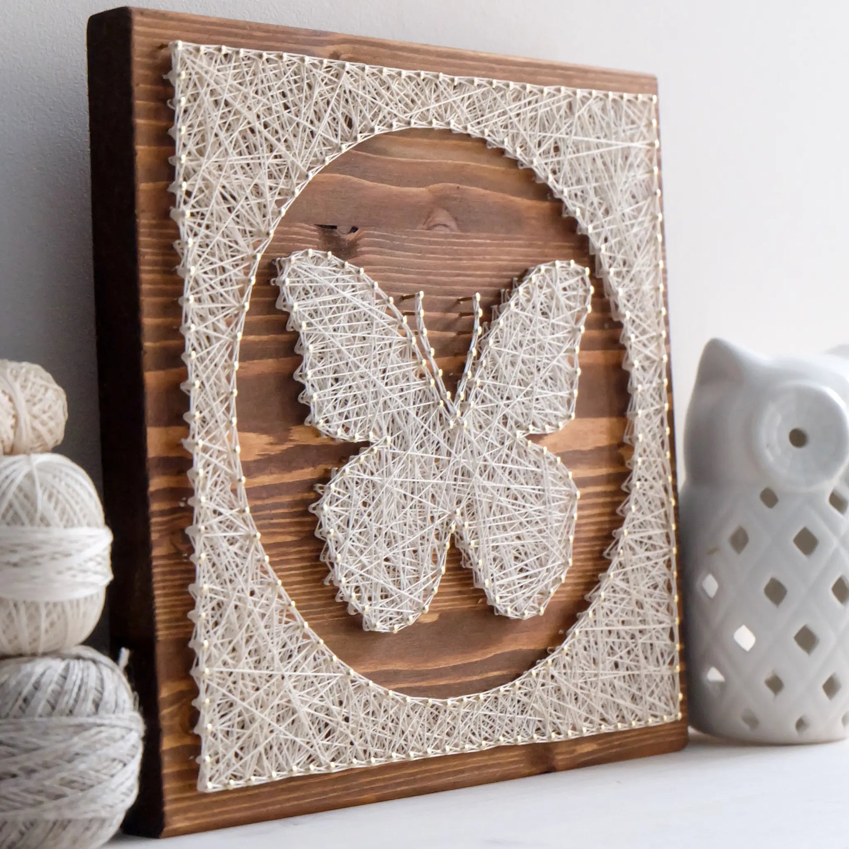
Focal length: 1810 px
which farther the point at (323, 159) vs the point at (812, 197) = point at (812, 197)
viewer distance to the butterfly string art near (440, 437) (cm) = 70.1
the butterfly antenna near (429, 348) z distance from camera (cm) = 70.1
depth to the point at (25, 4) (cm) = 68.0
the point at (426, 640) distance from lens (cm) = 70.0
